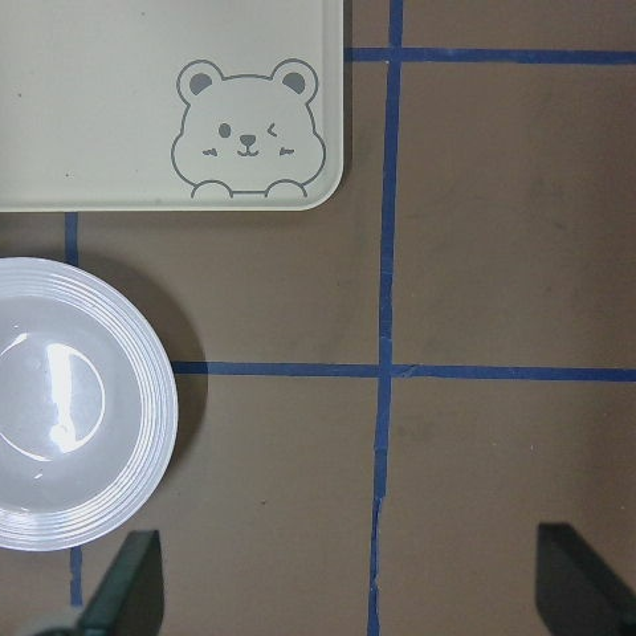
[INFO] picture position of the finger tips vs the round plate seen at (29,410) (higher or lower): lower
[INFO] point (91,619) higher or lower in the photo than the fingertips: lower
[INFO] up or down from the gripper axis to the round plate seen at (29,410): down
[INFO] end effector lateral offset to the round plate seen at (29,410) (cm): left: 23
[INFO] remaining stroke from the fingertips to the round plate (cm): 32
